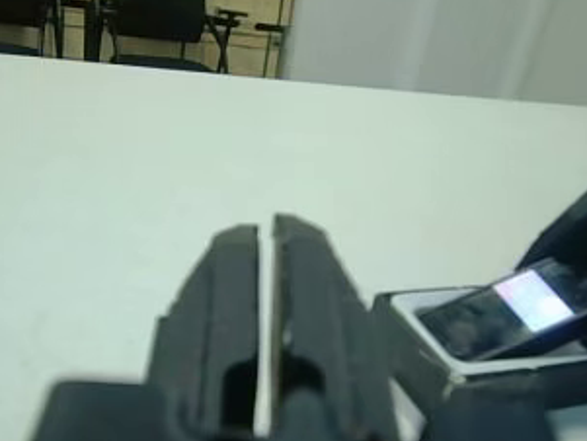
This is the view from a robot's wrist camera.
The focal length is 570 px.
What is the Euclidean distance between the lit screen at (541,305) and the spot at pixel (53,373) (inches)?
approximately 6.6 in
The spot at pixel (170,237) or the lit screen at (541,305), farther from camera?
the spot at pixel (170,237)
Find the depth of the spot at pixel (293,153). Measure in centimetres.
approximately 44.0 cm
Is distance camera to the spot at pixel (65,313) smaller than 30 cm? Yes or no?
yes
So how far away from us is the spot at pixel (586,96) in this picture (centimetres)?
approximately 246.5 cm
